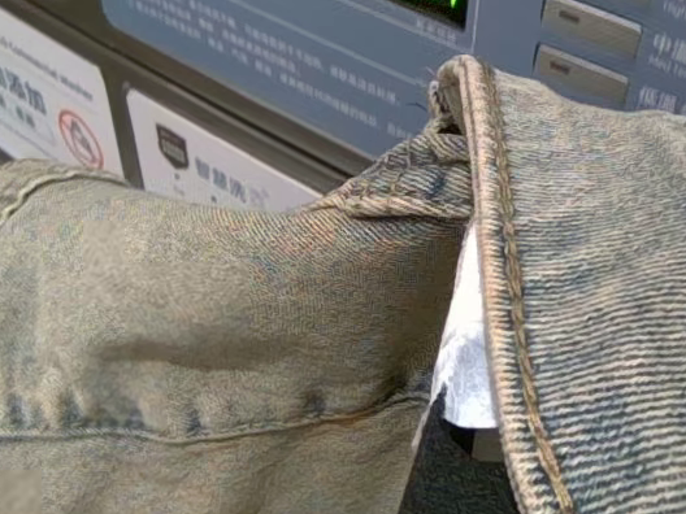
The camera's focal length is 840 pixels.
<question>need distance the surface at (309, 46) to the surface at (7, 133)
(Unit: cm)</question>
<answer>approximately 26.9 cm</answer>
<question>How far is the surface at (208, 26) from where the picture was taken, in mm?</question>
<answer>approximately 299 mm</answer>
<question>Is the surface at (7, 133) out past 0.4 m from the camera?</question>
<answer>yes</answer>
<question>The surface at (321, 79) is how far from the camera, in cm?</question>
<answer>approximately 27.4 cm</answer>
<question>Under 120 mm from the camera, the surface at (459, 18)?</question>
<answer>no</answer>
